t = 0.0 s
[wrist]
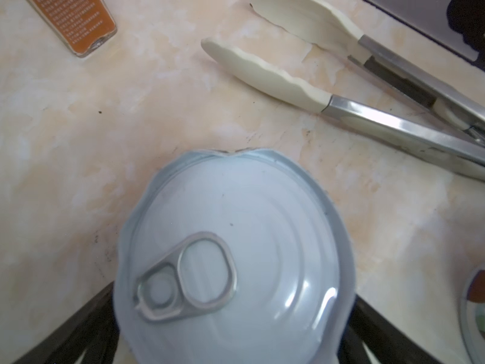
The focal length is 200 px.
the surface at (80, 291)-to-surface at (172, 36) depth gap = 1.9 inches
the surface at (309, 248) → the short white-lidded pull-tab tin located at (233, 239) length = 1.0 inches
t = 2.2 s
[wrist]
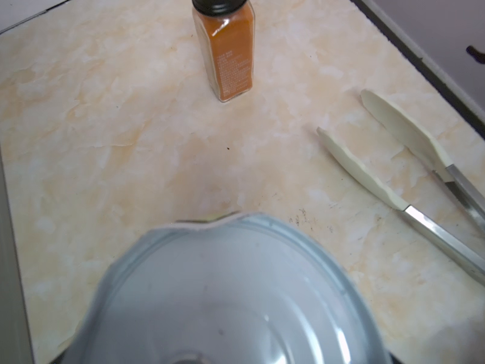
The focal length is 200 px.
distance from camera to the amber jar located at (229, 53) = 6.7 inches
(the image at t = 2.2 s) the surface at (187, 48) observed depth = 9.9 inches
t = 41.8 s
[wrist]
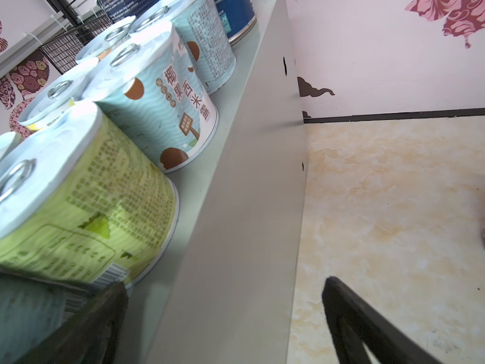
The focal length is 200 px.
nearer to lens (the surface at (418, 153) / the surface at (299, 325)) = The surface at (299, 325)
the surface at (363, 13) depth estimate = 16.6 inches
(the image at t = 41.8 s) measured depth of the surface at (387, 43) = 17.7 inches
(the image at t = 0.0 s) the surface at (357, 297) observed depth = 3.2 inches
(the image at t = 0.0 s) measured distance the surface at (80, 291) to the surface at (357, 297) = 5.6 inches
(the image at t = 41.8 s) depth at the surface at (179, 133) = 4.8 inches
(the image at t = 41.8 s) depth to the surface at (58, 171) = 2.5 inches
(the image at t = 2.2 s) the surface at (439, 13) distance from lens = 10.2 inches
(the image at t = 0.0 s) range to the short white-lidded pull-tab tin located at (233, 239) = 2.7 inches
